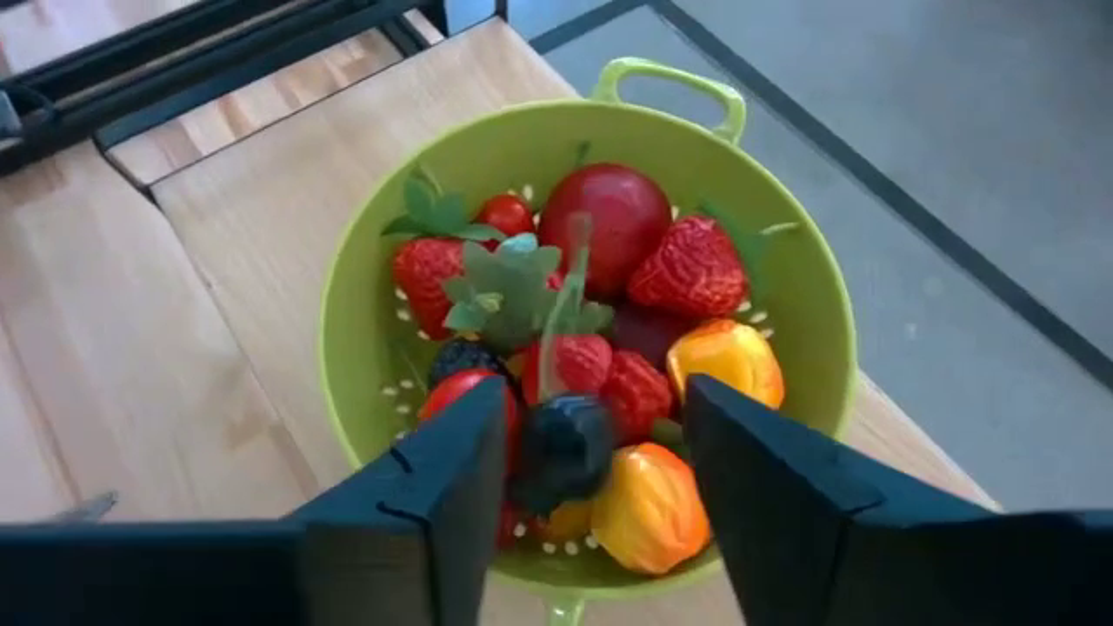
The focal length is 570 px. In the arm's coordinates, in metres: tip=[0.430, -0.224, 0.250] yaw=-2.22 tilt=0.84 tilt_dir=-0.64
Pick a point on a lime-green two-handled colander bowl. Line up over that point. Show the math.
Lime-green two-handled colander bowl: at (512, 150)
Going straight down, the gripper lands at: (602, 434)
Gap right in the picture ≈ -0.025 m
Gap up in the picture ≈ 0.106 m
Picture right, in the arm's axes = (cos(yaw), sin(yaw)) = (cos(-2.22), sin(-2.22)) = (-0.605, -0.797)
Picture up, in the arm's axes = (-sin(yaw), cos(yaw)) = (0.797, -0.605)
Move = gap right · picture right + gap up · picture up = -0.025 · (-0.605, -0.797) + 0.106 · (0.797, -0.605) = (0.100, -0.044) m
New position = tip + move = (0.430, -0.224) + (0.100, -0.044) = (0.530, -0.268) m
Distance to move = √(0.100² + (-0.044)²) = 0.109 m
Lined up already (within 0.02 m)? 0.109 ≥ 0.02, so no
